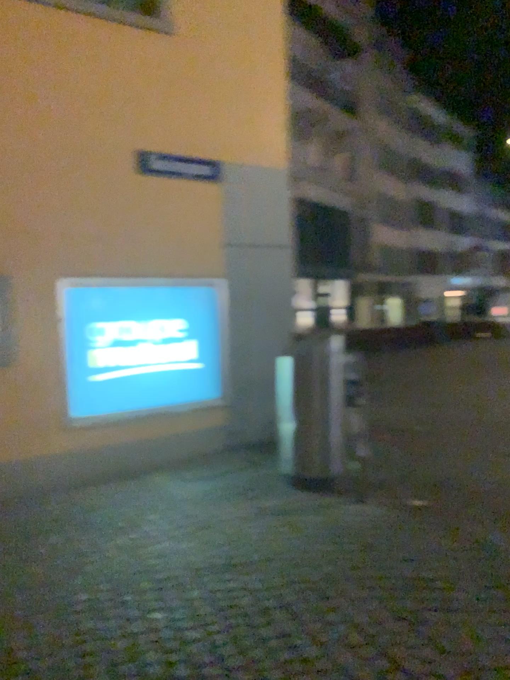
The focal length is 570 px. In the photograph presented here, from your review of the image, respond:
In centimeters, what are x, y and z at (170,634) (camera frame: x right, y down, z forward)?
(-39, 140, 267)

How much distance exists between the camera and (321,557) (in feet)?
11.0

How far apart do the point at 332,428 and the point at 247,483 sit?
0.84 meters

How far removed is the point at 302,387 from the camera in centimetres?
456

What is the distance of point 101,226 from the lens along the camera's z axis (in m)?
5.00

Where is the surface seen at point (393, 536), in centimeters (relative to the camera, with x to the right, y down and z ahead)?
(88, 129, 364)

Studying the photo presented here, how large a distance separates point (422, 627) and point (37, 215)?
397 centimetres

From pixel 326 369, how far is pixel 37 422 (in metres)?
2.41

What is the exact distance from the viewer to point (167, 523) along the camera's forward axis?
395 cm

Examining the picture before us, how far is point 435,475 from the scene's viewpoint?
4.76 meters

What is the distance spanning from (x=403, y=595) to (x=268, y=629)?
740 millimetres

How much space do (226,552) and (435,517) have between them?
1.49 meters

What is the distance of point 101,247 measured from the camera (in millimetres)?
4973

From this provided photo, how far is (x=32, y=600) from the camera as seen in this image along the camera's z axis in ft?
9.93

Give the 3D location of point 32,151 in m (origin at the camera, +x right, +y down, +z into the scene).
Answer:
(-1.81, -1.48, 4.69)

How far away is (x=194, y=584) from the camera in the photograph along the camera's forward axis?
3113 mm

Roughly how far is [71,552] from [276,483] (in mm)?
1755

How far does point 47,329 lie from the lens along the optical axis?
473cm
